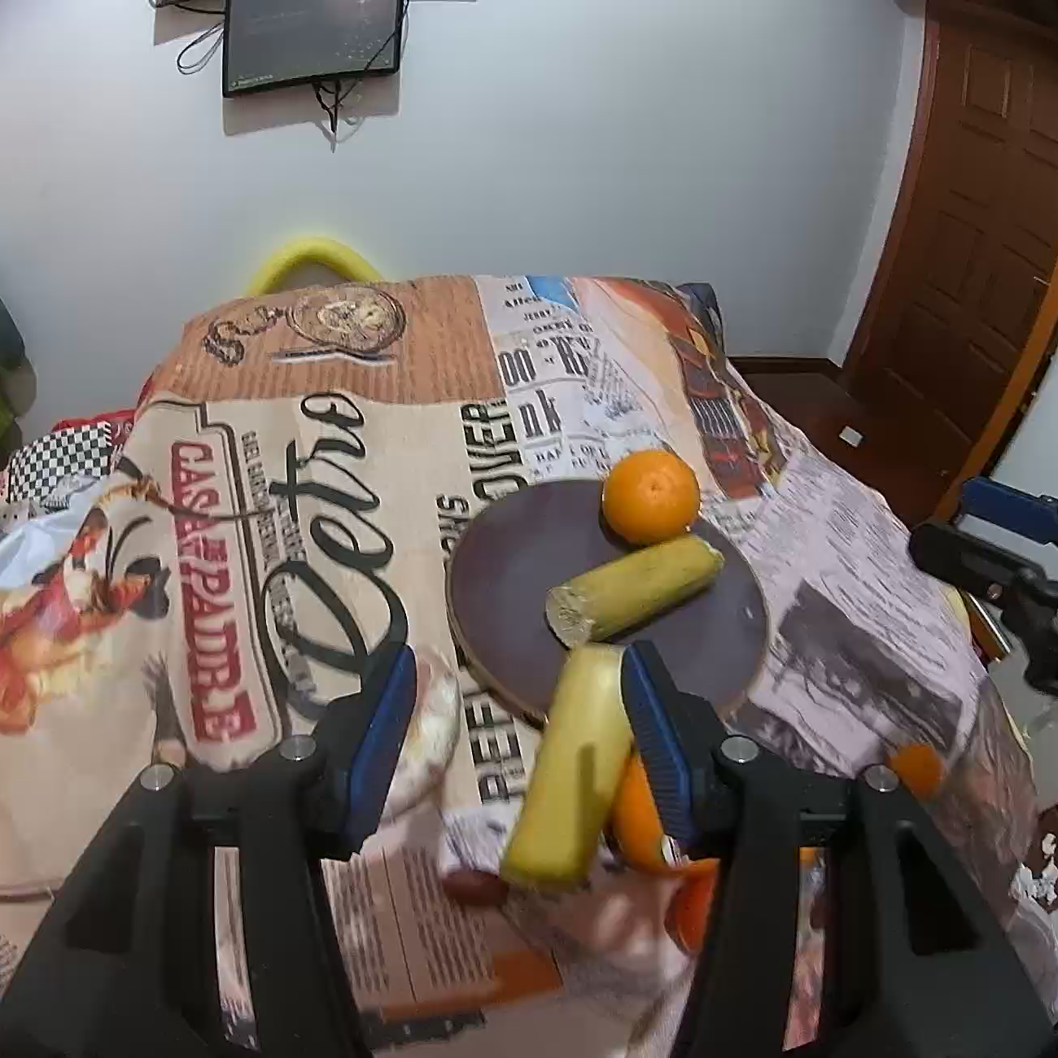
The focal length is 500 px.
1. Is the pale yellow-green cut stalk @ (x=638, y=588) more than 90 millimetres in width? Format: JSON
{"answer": false}
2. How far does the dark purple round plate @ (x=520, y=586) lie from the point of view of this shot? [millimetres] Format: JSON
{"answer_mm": 289}
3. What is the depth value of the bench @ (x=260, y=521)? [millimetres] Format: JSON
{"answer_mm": 314}
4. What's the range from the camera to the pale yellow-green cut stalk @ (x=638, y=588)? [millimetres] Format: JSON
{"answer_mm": 267}
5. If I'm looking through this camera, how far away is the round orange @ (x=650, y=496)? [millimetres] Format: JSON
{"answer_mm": 306}
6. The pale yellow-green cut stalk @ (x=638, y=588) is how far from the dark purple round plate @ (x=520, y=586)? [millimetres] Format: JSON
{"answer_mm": 68}
